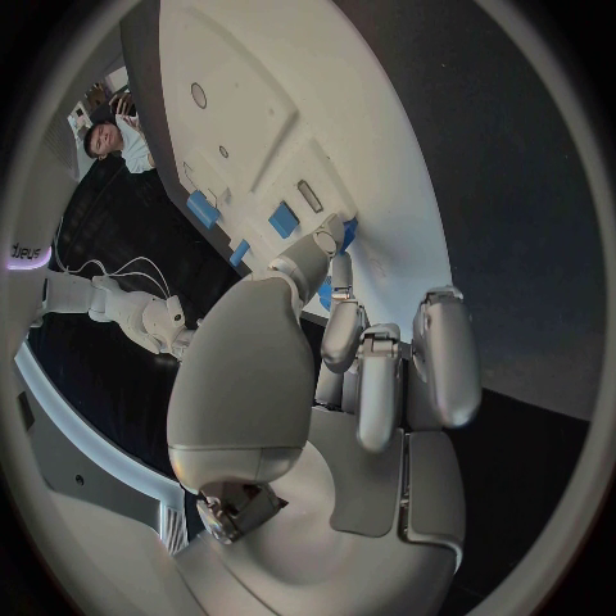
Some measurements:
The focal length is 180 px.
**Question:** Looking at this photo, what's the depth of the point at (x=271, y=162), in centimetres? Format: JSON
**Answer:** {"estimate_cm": 12.4}

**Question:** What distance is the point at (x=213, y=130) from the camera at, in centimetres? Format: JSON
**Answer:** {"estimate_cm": 11.5}

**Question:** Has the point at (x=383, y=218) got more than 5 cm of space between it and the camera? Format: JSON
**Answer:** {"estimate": true}

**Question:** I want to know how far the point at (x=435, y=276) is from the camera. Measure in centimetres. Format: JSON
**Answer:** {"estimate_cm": 10.7}

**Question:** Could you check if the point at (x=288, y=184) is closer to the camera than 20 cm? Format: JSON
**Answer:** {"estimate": true}

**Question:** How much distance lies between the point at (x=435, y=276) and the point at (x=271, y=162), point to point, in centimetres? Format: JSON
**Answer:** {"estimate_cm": 15.0}

